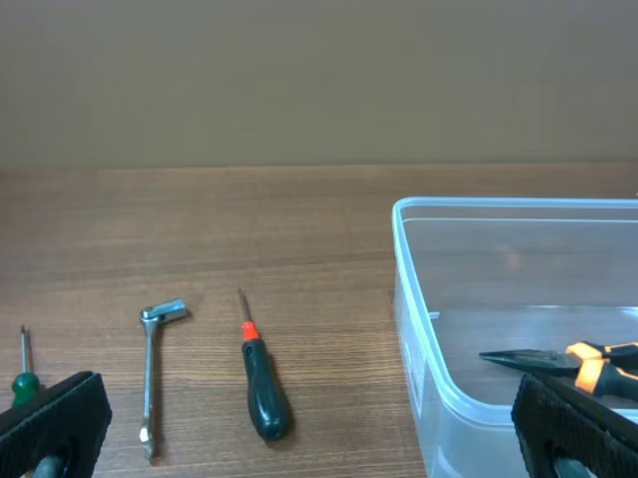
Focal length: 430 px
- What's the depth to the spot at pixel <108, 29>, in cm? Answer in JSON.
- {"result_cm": 52}
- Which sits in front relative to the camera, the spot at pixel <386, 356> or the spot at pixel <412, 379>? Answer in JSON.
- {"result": "spot at pixel <412, 379>"}
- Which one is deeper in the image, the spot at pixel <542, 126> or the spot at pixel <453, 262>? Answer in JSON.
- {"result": "spot at pixel <542, 126>"}
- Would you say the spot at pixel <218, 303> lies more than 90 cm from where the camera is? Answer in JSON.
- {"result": false}
